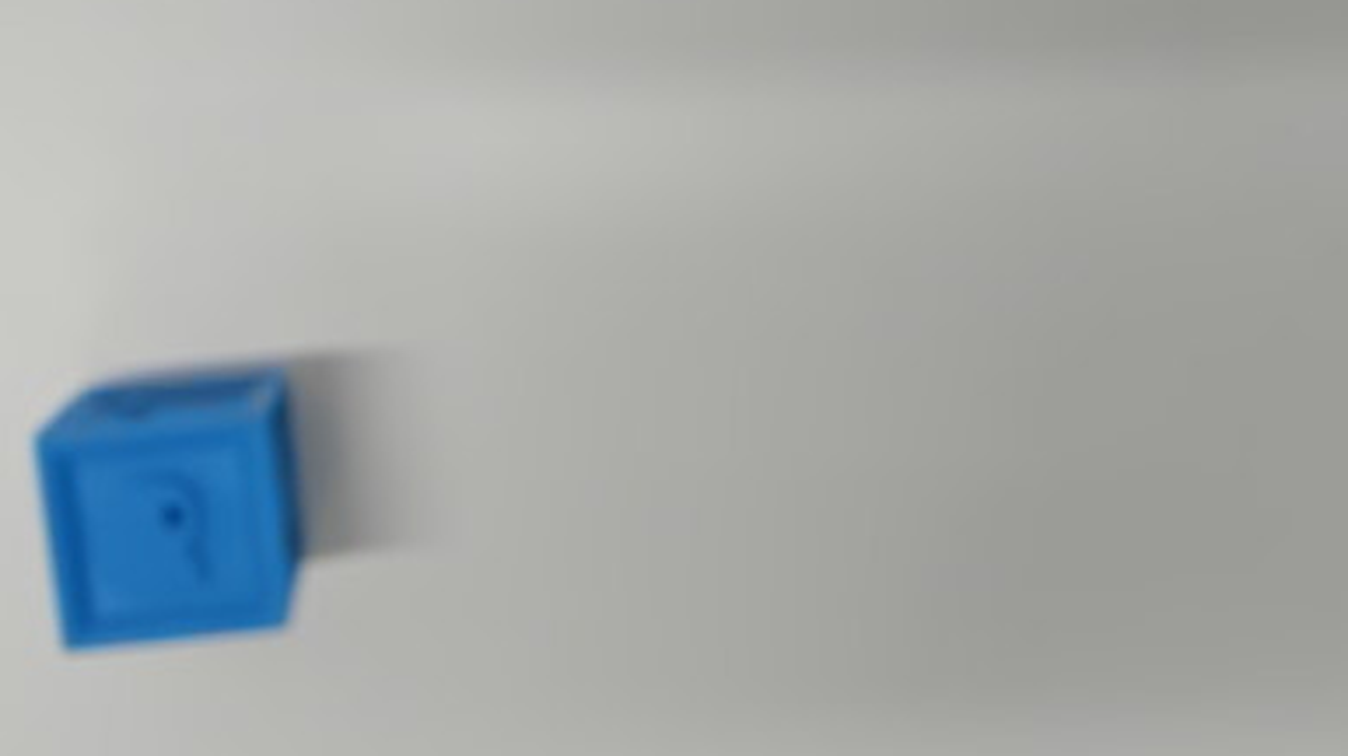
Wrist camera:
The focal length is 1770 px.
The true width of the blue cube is 0.056 metres.
